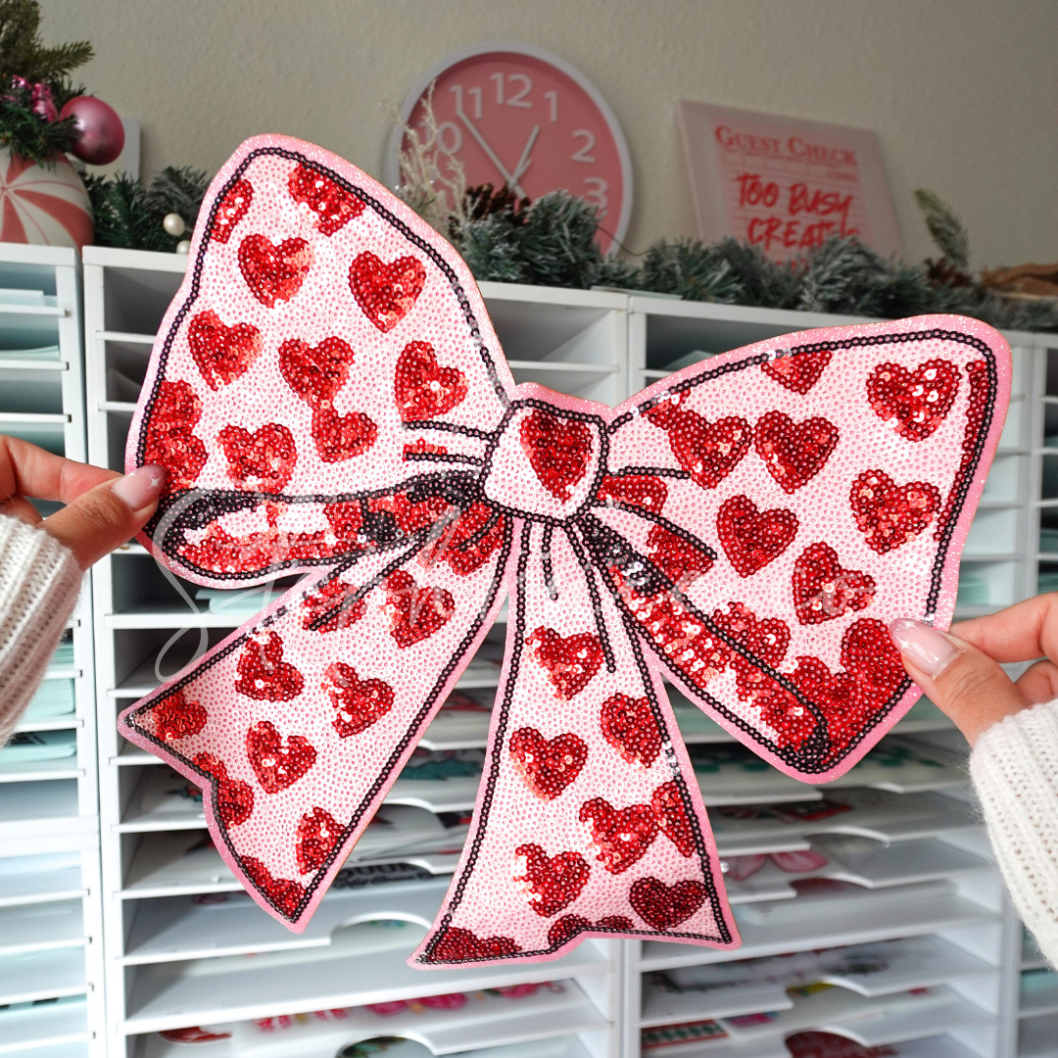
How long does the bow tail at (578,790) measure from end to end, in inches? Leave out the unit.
4.8

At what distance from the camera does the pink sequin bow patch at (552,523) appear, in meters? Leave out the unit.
0.303

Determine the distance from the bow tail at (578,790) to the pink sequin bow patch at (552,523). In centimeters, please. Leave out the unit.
8.0

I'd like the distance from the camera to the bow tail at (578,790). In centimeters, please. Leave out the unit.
31.2

